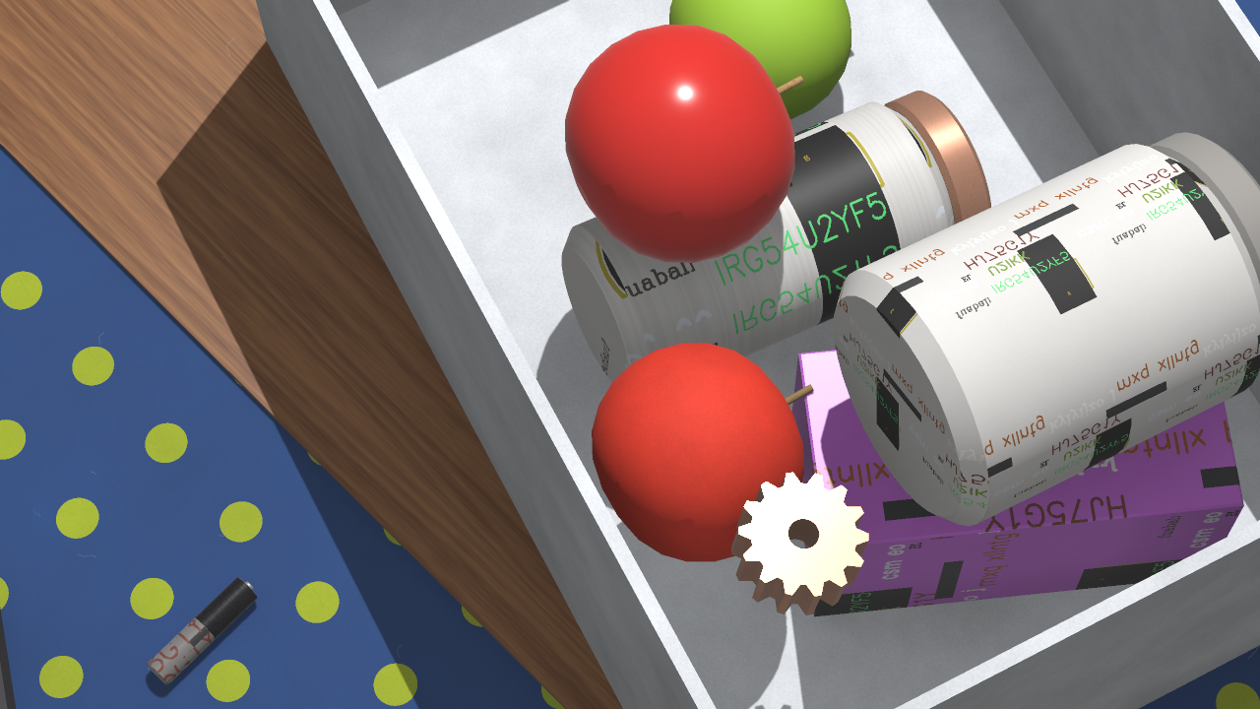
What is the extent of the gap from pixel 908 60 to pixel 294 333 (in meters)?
0.254

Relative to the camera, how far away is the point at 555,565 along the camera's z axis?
1025 mm

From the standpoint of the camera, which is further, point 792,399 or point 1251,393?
point 1251,393

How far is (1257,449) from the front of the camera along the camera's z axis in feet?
3.482

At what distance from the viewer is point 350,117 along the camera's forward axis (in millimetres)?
991

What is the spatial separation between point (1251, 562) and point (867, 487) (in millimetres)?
135

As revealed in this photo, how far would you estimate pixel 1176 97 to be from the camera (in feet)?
3.313

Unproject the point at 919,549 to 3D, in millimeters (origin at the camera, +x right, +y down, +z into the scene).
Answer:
(96, 65, 980)

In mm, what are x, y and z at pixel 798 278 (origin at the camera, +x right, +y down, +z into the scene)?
(58, -26, 1023)

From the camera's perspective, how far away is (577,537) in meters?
0.935

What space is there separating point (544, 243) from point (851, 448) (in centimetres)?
17.1

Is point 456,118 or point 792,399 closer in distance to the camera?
point 792,399

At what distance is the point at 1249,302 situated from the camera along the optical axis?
36.04 inches

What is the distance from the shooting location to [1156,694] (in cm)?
102.2

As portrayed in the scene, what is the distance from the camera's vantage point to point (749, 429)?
3.132ft

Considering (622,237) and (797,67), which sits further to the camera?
(797,67)

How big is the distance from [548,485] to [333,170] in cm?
21.7
